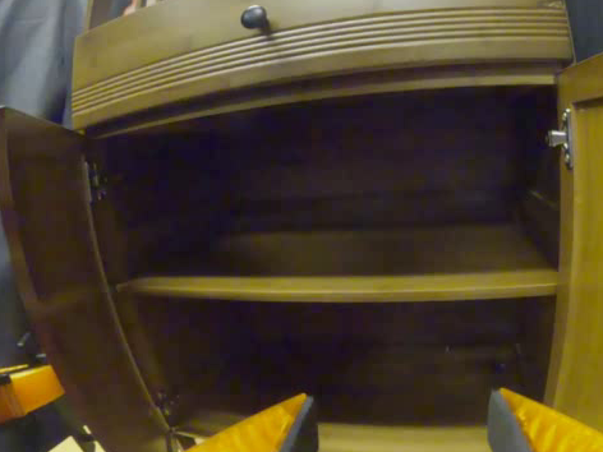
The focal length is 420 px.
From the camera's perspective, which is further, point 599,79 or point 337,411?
point 337,411

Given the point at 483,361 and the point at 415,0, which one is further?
the point at 483,361

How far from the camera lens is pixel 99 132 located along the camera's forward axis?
47.1 centimetres

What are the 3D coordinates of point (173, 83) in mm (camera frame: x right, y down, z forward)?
(-149, -174, 415)

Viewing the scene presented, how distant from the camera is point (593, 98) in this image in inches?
9.35

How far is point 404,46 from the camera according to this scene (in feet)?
1.09

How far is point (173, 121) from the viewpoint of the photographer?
1.454 ft

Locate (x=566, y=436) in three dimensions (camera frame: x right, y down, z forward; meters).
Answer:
(0.075, 0.073, 0.089)

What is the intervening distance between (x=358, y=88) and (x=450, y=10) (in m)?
0.12

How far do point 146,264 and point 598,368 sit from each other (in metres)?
0.58

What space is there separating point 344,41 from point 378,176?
15.22 inches

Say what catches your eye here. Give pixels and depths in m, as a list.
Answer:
- round dark knob [254, 18]: 0.360 m

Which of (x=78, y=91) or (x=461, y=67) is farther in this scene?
(x=78, y=91)

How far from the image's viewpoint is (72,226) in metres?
0.44

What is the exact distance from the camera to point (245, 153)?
30.20 inches

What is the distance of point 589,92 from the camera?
239 mm

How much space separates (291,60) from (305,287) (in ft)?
0.89

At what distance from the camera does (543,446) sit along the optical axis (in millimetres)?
88
